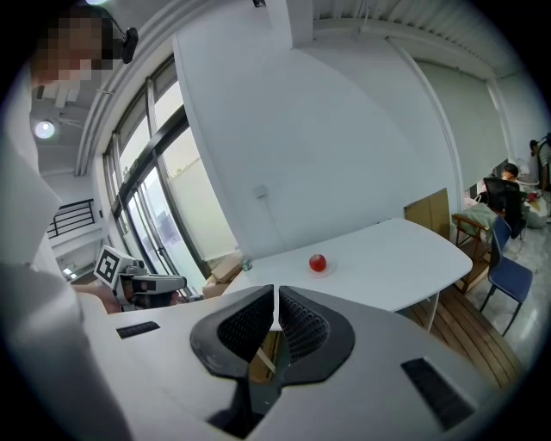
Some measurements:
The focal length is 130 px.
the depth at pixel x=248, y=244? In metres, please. 1.045 m
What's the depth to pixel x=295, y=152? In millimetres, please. 835 mm
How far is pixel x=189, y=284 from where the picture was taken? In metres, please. 1.784 m
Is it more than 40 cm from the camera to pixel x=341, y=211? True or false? true
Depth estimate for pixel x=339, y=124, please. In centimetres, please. 73.3 cm
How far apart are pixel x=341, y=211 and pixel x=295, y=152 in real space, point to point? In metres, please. 0.528 m
